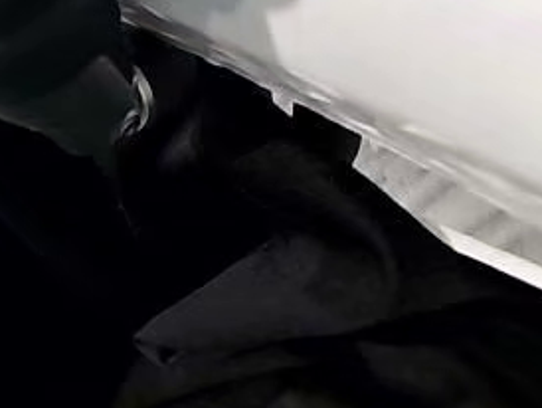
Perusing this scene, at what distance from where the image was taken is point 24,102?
88 mm

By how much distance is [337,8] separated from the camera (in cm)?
7.5

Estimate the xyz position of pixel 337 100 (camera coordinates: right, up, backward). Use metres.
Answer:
(0.009, 0.015, -0.087)

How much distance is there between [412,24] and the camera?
7.1 centimetres

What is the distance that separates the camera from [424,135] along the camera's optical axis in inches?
3.19

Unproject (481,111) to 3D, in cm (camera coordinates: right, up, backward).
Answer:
(2.5, 1.1, -7.2)

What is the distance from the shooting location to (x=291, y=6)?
3.07 inches

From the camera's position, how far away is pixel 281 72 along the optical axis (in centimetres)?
8.6

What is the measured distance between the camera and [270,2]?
3.10 inches

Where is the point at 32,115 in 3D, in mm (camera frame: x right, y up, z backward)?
(-35, 13, -92)

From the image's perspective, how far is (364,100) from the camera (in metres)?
0.082

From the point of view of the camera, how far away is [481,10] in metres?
0.067
